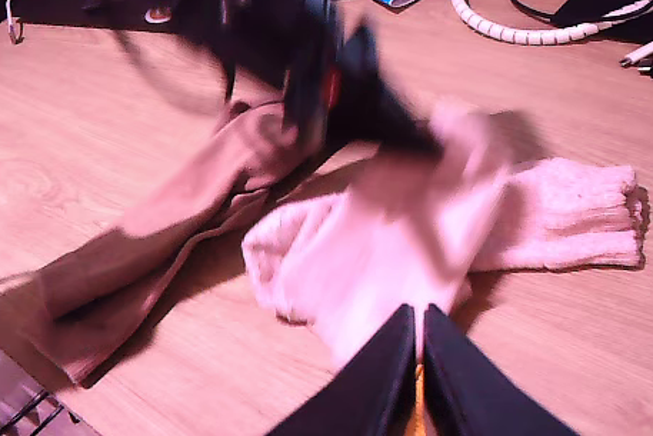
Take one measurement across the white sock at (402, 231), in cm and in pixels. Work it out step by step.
Physical size: about 22.0 cm
Edge pixels: (250, 284), (592, 166)
Apparent size = sqrt((592 - 250)^2 + (284 - 166)^2) = 362 px
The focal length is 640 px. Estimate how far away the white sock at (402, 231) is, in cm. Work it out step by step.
Depth = focal length * physical size / apparent size = 640 * 22.0 / 362 = 38.9 cm
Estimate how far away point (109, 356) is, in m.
0.391
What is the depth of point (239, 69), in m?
0.310
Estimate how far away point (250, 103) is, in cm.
52.3
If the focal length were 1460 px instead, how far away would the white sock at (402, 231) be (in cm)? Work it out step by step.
Depth = focal length * physical size / apparent size = 1460 * 22.0 / 362 = 88.7 cm
